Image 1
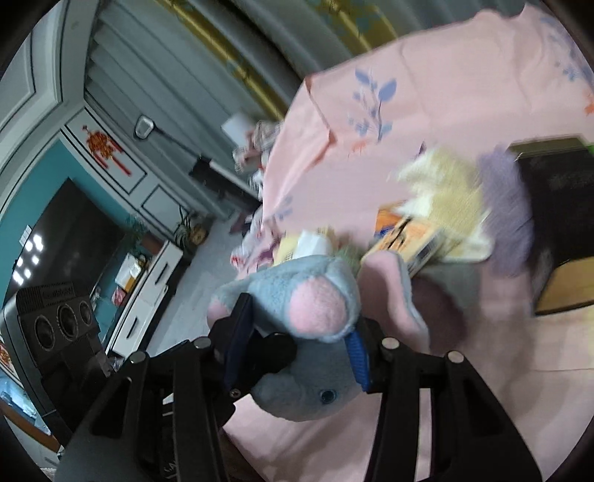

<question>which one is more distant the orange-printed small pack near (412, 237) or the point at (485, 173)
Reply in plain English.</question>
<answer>The farther one is the orange-printed small pack near (412, 237).</answer>
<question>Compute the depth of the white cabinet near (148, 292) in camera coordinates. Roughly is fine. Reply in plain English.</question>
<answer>Roughly 170 centimeters from the viewpoint.</answer>
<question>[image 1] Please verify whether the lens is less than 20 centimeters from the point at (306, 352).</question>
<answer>Yes</answer>
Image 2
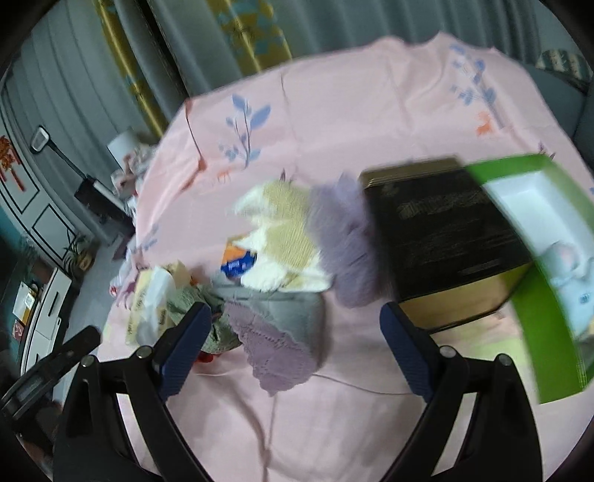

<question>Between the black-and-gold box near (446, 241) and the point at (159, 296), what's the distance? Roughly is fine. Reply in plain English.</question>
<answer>Just about 30 centimeters.</answer>
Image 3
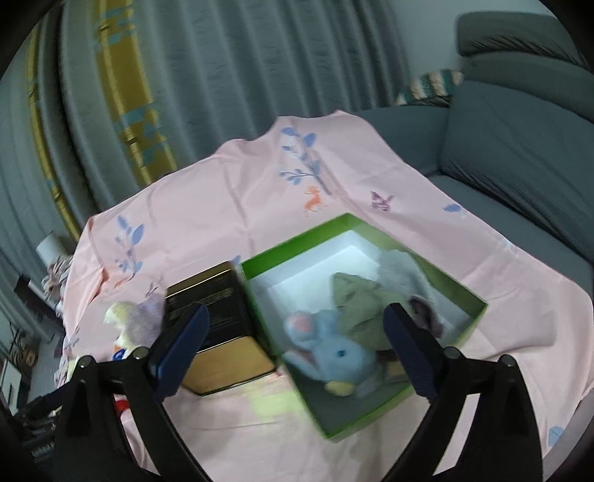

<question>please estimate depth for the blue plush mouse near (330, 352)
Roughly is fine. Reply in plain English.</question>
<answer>Estimated at 20 centimeters.</answer>
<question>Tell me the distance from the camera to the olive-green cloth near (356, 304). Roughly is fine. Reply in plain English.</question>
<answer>Estimated at 19 centimeters.</answer>
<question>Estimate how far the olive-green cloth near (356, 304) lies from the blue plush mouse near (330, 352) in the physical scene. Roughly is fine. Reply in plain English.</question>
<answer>They're about 5 centimeters apart.</answer>
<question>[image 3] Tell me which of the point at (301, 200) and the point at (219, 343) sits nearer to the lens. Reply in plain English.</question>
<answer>Should be the point at (219, 343).</answer>
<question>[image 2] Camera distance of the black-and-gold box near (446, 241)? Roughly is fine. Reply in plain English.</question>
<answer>Around 13 centimeters.</answer>
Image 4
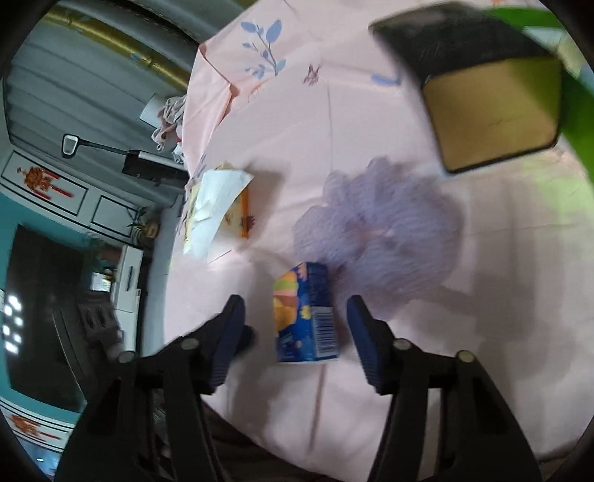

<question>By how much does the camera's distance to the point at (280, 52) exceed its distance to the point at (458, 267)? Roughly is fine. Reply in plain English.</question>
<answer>Something like 27 centimeters.</answer>
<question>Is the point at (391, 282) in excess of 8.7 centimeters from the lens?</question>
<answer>Yes</answer>
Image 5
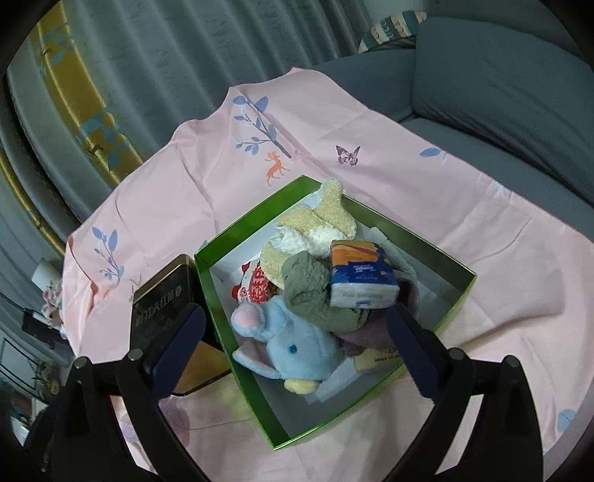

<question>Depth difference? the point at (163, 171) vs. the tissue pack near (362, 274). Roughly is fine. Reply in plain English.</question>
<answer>My estimate is 33 centimeters.</answer>
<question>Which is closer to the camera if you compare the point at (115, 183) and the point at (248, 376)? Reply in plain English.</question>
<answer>The point at (248, 376) is nearer the lens.</answer>
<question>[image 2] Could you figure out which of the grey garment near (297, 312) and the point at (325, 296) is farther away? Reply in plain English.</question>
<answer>The point at (325, 296).</answer>
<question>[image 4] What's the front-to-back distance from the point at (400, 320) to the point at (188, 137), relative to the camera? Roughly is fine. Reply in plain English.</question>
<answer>The point at (188, 137) sits 45 centimeters further back.</answer>
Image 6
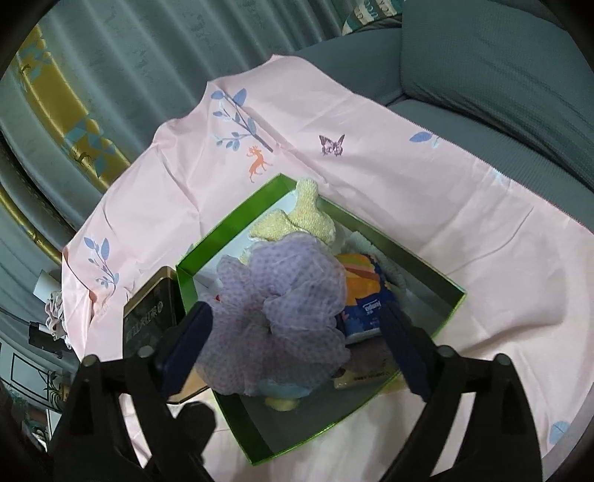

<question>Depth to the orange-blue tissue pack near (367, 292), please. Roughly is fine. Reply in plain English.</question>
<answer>Roughly 17 centimeters from the viewpoint.</answer>
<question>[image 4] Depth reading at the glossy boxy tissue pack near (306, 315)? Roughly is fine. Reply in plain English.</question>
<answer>Approximately 15 centimeters.</answer>
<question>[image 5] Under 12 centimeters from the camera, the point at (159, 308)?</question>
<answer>No</answer>
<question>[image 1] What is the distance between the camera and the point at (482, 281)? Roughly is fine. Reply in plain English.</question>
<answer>It's roughly 18 centimeters from the lens.</answer>
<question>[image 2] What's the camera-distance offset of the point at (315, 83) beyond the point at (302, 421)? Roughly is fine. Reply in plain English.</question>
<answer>I'd say 26 centimeters.</answer>
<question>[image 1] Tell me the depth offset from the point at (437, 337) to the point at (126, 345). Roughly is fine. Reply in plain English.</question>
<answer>That's about 133 centimeters.</answer>
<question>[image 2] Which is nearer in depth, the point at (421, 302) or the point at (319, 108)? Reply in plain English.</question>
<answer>Pretty sure it's the point at (421, 302).</answer>
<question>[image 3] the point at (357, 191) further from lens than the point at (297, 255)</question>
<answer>Yes</answer>
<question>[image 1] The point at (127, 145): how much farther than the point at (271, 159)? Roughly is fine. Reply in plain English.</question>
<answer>The point at (127, 145) is farther by 106 centimeters.</answer>
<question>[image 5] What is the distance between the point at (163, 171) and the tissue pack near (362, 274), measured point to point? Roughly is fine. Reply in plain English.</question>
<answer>About 56 centimeters.</answer>
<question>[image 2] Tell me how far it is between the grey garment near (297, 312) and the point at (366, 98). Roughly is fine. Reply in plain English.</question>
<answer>44 centimeters</answer>
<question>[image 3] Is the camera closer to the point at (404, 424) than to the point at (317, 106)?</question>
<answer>Yes</answer>
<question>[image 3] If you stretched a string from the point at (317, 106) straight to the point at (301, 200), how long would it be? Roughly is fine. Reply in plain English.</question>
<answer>I'd say 68 centimeters.</answer>
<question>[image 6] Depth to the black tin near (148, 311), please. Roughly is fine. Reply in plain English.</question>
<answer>I'd say 23 centimeters.</answer>
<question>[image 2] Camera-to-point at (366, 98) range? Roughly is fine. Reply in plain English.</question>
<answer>Maybe 40 centimeters.</answer>
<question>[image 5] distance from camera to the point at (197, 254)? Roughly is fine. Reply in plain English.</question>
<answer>30 centimeters or so.</answer>
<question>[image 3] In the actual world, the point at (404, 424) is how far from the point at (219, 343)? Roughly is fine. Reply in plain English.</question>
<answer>approx 21 centimeters</answer>
